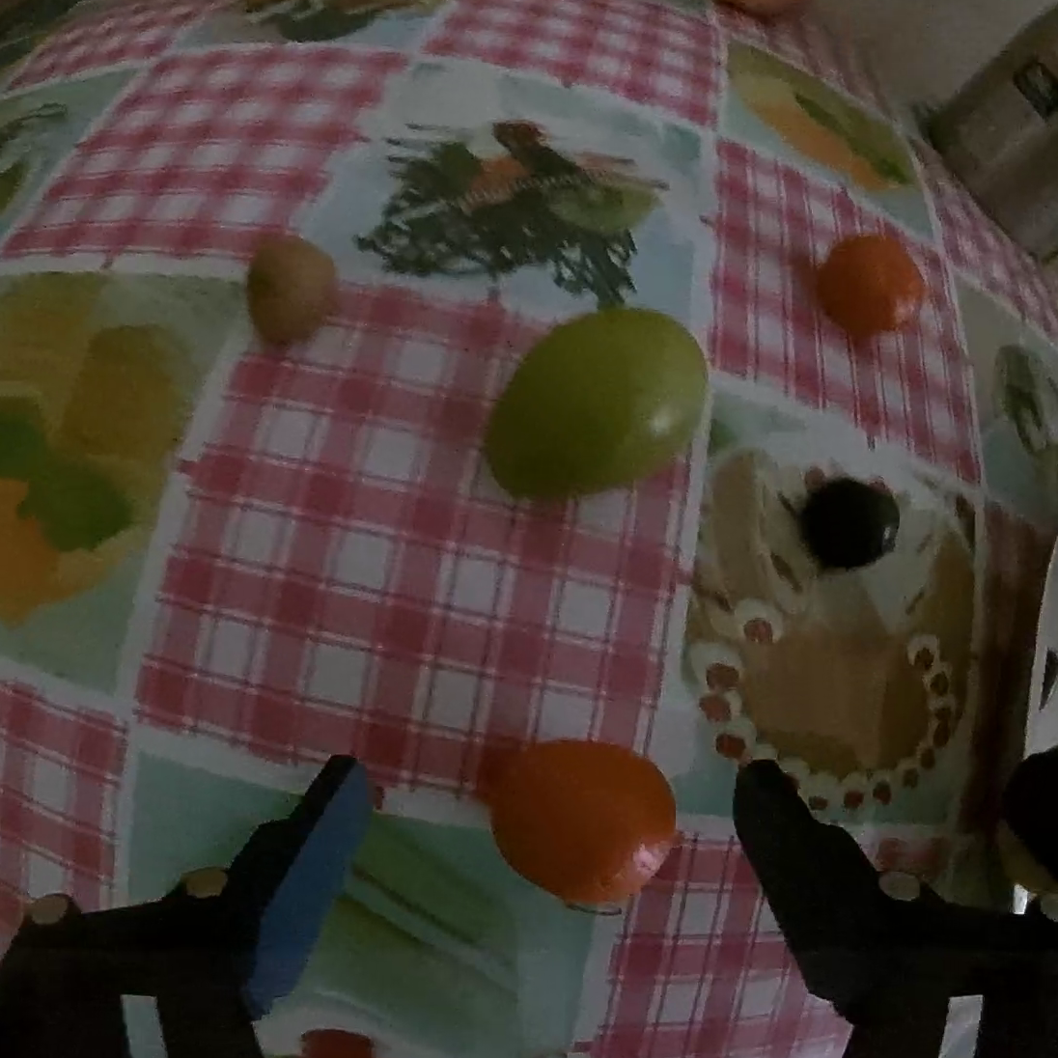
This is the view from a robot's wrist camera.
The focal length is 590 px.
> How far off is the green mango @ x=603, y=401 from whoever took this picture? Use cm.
Measured from the camera, the green mango @ x=603, y=401 is 11.3 cm away.
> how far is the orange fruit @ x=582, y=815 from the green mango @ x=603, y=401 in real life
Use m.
Going straight from the green mango @ x=603, y=401 to the orange fruit @ x=582, y=815 covers 0.079 m.
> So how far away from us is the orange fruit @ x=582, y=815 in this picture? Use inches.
Relative to the camera, the orange fruit @ x=582, y=815 sits at a depth of 4.0 in.
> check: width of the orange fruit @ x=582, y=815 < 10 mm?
No.
